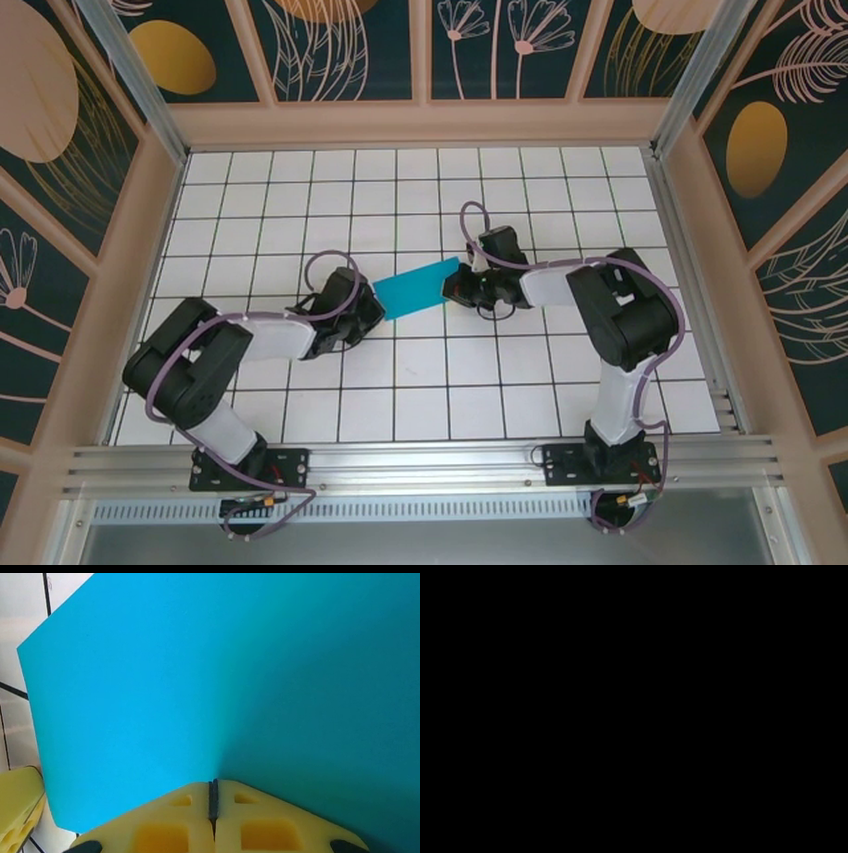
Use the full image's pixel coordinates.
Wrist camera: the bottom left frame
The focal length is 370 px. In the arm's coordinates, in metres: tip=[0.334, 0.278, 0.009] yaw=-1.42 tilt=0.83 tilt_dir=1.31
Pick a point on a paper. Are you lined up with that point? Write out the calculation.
Paper: pixel (264, 645)
Where the gripper would land if it went straight down: (218, 800)
Offset right in the image ≈ 0.015 m
Offset up in the image ≈ 0.040 m
Image right, in the arm's axes = (cos(yaw), sin(yaw)) = (cos(-1.42), sin(-1.42)) = (0.150, -0.989)
Image up, in the arm's axes = (-sin(yaw), cos(yaw)) = (0.989, 0.150)
Move = offset right * image right + offset up * image up = 0.015 * (0.150, -0.989) + 0.040 * (0.989, 0.150) = (0.042, -0.009) m
Goal = tip + move = (0.334, 0.278) + (0.042, -0.009) = (0.376, 0.269) m
Distance to move = sqrt(0.042^2 + (-0.009)^2) = 0.043 m
Lined up (within 0.02 m)? 0.043 >= 0.02, so no
